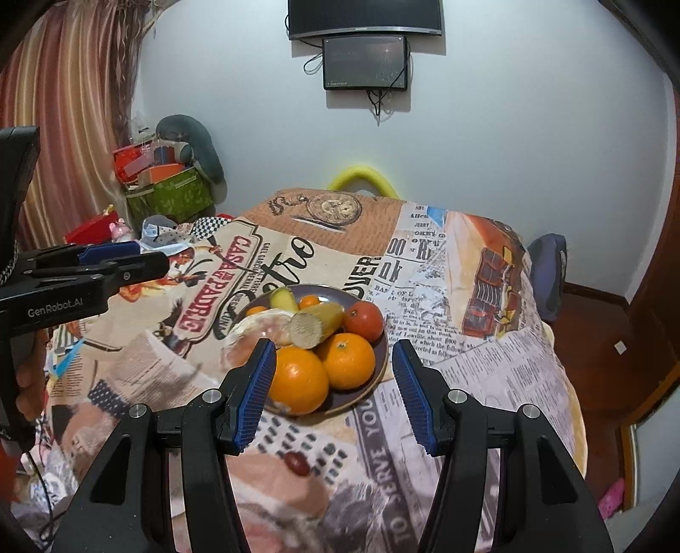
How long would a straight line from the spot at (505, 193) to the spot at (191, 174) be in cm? 177.7
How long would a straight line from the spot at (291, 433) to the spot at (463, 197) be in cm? 130.8
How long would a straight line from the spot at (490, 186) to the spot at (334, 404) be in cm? 129.5
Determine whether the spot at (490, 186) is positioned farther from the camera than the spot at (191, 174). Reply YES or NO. NO
